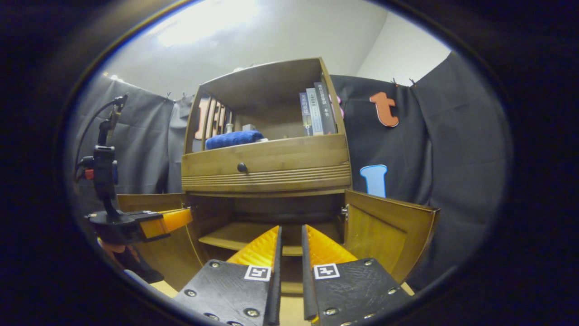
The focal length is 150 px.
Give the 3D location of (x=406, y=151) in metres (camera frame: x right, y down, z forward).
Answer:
(0.689, -0.104, 0.646)

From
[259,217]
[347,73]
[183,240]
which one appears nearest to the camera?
[183,240]

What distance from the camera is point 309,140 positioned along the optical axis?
0.350m

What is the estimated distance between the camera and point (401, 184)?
641 millimetres

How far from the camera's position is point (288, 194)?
346 mm

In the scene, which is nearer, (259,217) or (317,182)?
(317,182)

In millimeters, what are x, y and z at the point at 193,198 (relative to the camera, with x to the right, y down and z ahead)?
(-345, 130, 427)

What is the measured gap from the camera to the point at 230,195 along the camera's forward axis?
14.63 inches

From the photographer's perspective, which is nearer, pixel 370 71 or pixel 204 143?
pixel 204 143

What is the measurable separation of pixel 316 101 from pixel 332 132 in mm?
166

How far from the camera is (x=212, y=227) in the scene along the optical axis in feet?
1.629

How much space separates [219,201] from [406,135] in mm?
1112

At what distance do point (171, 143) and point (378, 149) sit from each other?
1313mm

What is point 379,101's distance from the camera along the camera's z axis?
2.332 ft

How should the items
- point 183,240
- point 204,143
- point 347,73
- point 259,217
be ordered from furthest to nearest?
point 347,73, point 259,217, point 204,143, point 183,240

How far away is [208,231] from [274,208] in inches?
13.64

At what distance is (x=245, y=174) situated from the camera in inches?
14.25

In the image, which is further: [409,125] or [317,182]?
[409,125]

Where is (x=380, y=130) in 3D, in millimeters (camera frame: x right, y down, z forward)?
(527, -237, 700)

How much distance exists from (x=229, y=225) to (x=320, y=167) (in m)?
0.551

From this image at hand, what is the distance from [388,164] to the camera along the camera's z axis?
0.672m

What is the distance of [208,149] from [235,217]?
471 mm

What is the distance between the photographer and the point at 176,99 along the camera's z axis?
821 millimetres
